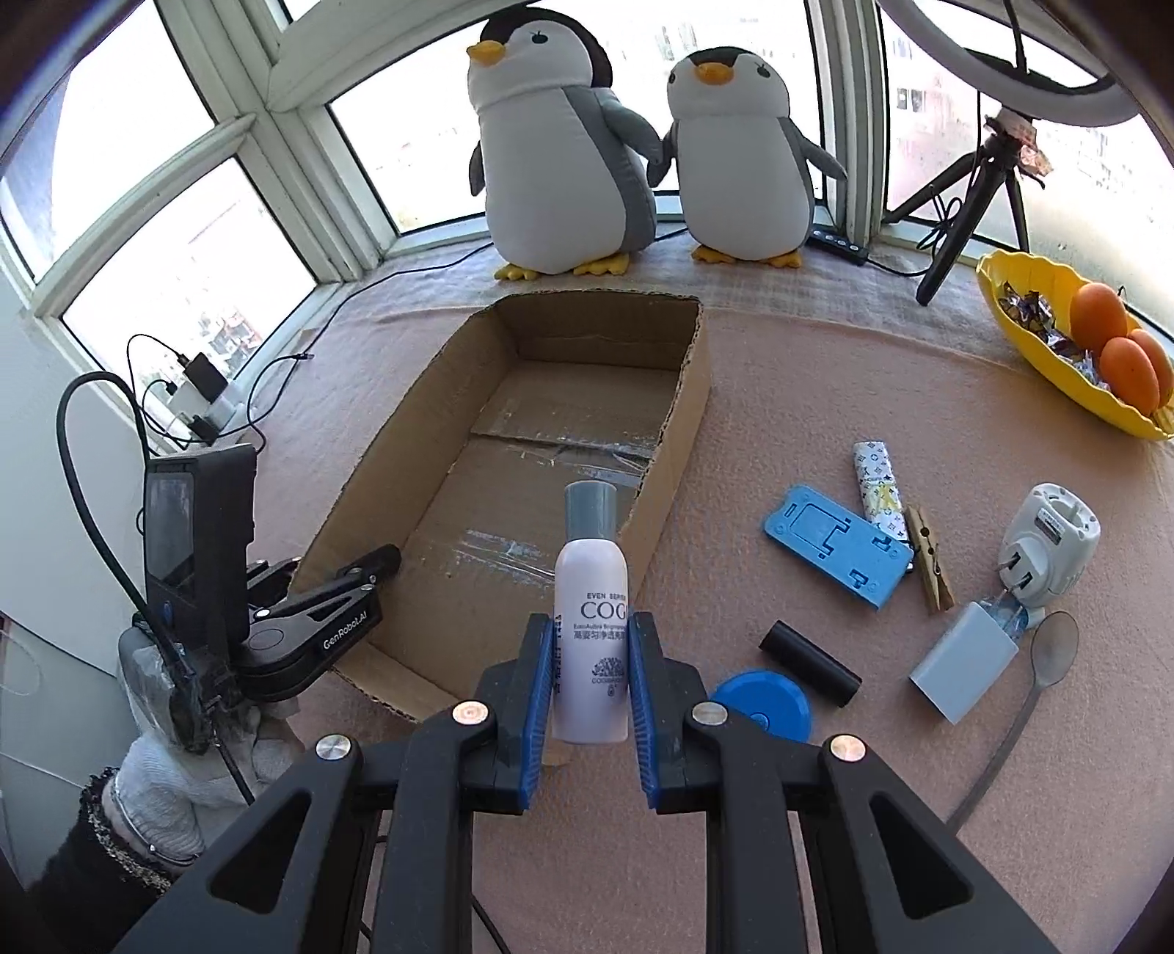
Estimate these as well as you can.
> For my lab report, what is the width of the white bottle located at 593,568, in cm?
approx. 1.9 cm
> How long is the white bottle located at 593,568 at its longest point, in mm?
approx. 72 mm
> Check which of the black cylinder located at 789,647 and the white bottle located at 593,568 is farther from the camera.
the black cylinder
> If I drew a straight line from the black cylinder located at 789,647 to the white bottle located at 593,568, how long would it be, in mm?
approx. 119 mm
